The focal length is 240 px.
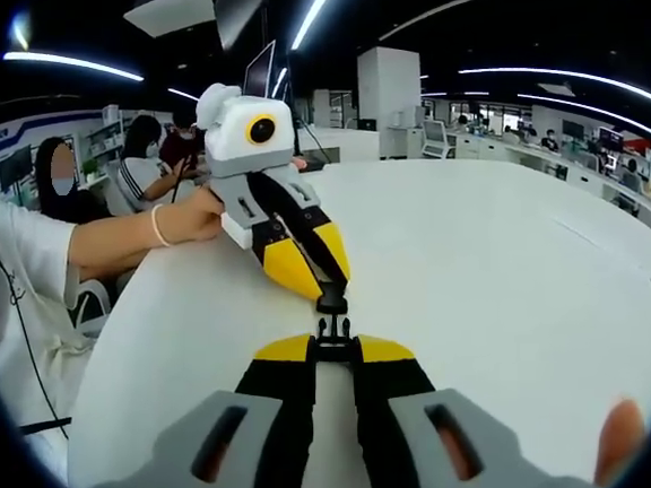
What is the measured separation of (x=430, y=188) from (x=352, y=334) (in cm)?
36.7

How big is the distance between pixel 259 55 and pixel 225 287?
0.87 metres

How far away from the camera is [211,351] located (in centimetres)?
13.0

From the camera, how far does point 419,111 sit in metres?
3.17

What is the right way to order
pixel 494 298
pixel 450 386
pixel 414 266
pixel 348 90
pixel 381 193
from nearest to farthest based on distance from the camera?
1. pixel 450 386
2. pixel 494 298
3. pixel 414 266
4. pixel 381 193
5. pixel 348 90

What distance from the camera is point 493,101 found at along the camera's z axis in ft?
11.64

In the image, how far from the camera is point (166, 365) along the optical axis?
11.5 cm

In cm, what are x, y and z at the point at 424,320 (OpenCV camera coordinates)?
(6.7, 5.3, 14.7)

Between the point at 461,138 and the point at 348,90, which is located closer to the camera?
the point at 461,138

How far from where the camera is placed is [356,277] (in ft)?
0.64

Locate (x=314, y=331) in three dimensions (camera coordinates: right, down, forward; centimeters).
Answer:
(-0.7, 5.7, 14.8)

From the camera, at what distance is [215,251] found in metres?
0.24

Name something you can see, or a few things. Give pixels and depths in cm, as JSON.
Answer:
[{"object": "buckle", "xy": [335, 329], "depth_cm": 13.8}]

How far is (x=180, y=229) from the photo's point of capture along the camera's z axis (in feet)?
0.78

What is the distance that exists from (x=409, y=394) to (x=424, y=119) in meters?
4.07

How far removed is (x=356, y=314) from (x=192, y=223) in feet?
0.65

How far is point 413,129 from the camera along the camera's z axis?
3.15 meters

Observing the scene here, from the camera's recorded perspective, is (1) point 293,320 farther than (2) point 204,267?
No
